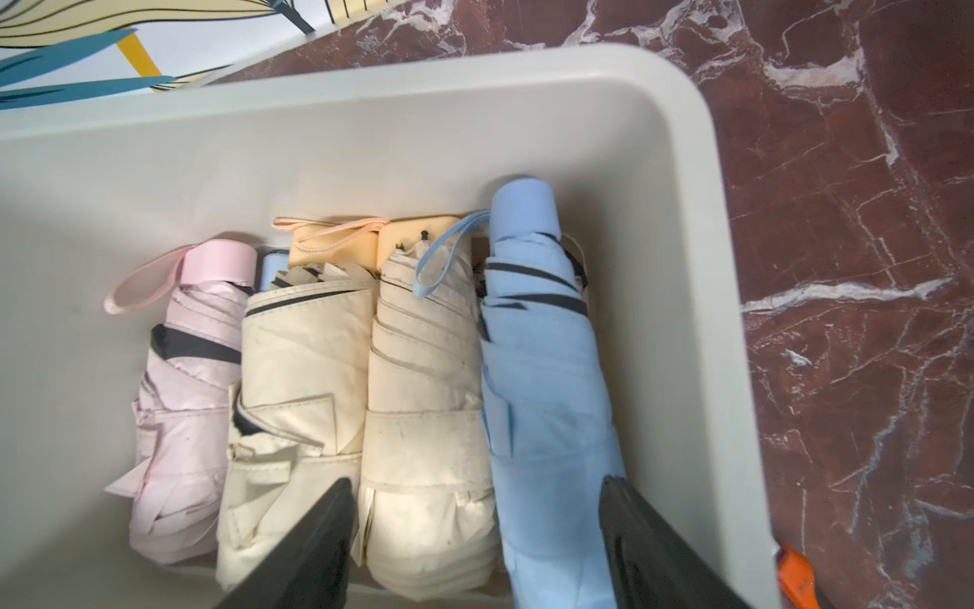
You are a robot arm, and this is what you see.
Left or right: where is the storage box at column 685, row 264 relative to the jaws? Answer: right
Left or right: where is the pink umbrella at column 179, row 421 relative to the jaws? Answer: left
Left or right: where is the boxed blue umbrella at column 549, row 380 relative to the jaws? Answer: right
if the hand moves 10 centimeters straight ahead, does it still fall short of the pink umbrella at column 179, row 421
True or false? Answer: False
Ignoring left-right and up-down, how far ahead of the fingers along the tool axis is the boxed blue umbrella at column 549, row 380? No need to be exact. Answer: That'd be 3 centimeters.
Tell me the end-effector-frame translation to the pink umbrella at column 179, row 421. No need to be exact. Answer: Move 15 centimeters left, 4 centimeters down and 7 centimeters forward.
